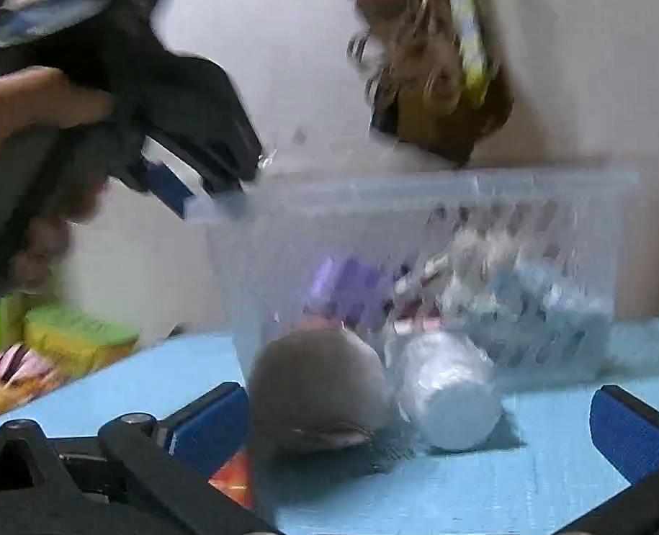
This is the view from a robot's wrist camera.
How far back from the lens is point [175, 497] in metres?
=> 0.070
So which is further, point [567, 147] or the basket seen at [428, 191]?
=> point [567, 147]
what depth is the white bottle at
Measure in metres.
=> 0.229
